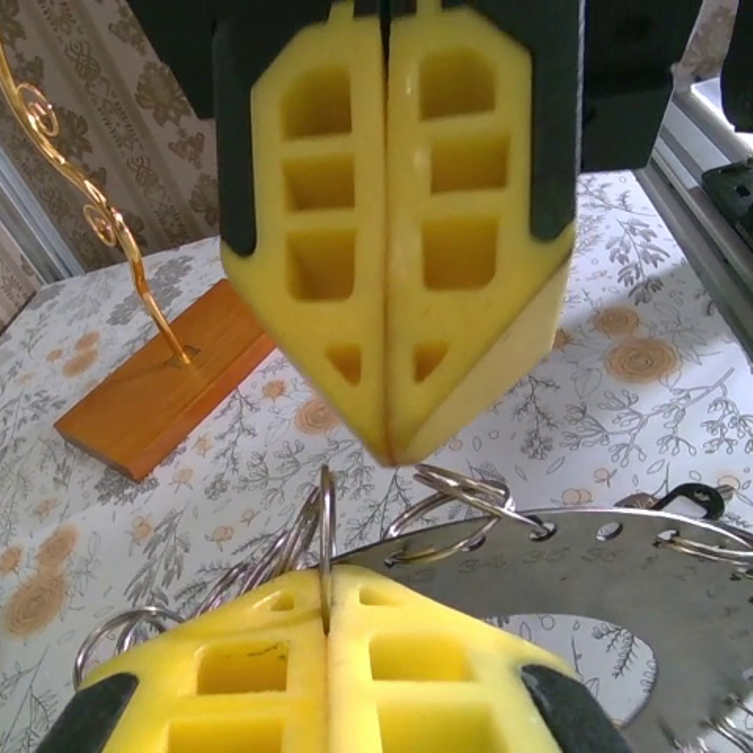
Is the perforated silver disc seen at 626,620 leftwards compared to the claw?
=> No.
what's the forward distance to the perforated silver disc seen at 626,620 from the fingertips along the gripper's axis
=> Looks like 36 mm.
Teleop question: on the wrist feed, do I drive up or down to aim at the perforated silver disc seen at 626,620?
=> Down, in the image.
